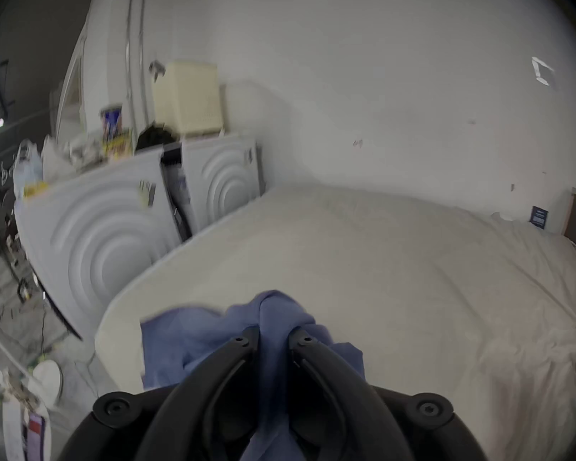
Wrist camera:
- From where this photo was taken, how far away is pixel (347, 267)? Use a full sentence.
- From the viewpoint of this photo, pixel (347, 267) is 48.3 cm away.
- Could you tell me how far apart pixel (347, 267) and pixel (146, 109) really are? Tell me briefly.
- The distance from pixel (347, 267) to pixel (146, 109) is 176.1 cm.
- Hey, which is nearer the camera, pixel (351, 157) or pixel (220, 307)? Use a full sentence.
- Measured from the camera, the closer of pixel (351, 157) and pixel (220, 307) is pixel (220, 307).
- i need the depth for pixel (348, 156)
Tell me briefly.
- Pixel (348, 156) lies at roughly 108.6 cm from the camera.
- For this image, determine the depth of pixel (147, 141). Tell me briefly.
- The scene depth at pixel (147, 141) is 82.6 cm.
- Which is farther away in this picture, pixel (259, 214) or pixel (146, 109)? Use a full sentence.
- Ranking pixel (259, 214) and pixel (146, 109) by depth, the farther comes out as pixel (146, 109).
- From pixel (259, 214), how far is pixel (348, 156)? Use a full sentence.
- Measured point to point, pixel (259, 214) and pixel (348, 156) are 64.6 cm apart.
